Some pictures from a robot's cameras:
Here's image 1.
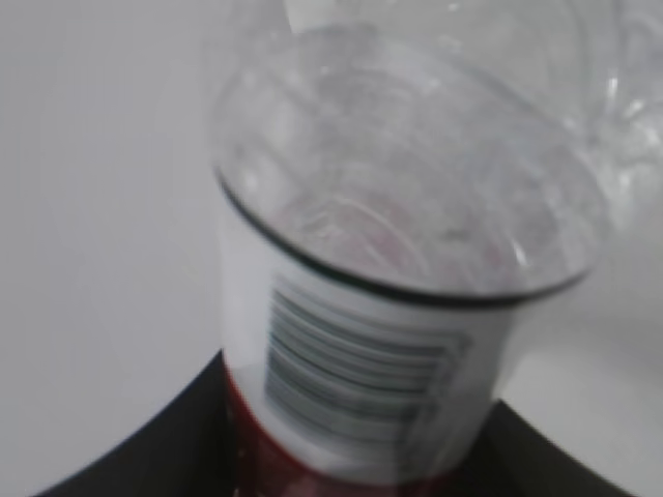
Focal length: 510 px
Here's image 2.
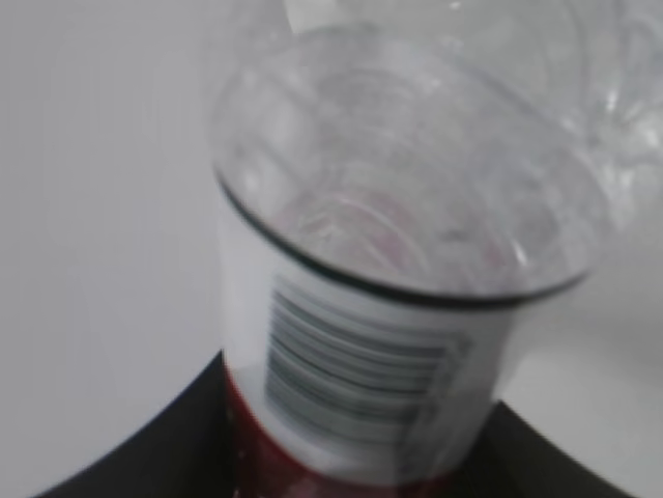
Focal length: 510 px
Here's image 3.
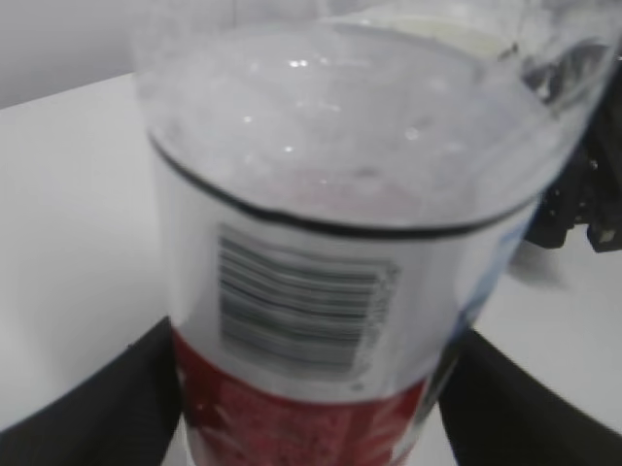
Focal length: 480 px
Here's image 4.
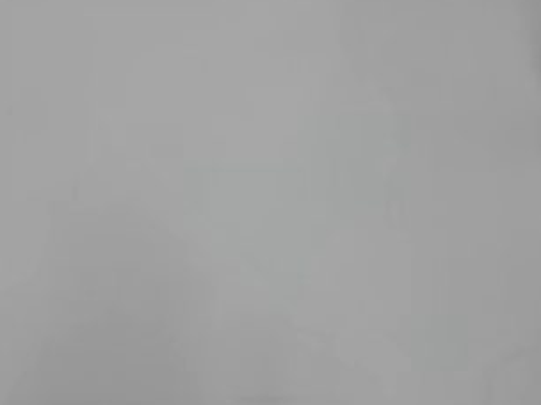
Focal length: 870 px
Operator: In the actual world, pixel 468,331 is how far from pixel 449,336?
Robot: 1.1 cm
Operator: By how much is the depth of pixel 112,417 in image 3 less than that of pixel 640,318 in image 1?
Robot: 14.8 cm
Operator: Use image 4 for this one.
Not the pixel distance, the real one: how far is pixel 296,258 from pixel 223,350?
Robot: 7.2 cm
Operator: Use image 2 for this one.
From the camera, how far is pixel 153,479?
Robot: 6.7 cm
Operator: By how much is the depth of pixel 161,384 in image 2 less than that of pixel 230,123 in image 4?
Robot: 25.2 cm
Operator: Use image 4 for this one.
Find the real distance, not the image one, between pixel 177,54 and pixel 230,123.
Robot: 8.4 cm
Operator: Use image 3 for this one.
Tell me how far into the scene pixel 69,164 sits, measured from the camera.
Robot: 26.3 cm
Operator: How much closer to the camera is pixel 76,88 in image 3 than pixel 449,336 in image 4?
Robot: 9.7 cm
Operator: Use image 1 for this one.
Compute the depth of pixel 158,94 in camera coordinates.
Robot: 32.7 cm
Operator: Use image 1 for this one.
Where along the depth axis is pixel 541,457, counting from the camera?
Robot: 7.5 cm
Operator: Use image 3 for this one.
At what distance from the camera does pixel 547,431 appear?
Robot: 7.5 cm
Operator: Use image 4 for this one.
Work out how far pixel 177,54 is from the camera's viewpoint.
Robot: 60.8 cm
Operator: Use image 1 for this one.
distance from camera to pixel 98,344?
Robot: 29.1 cm
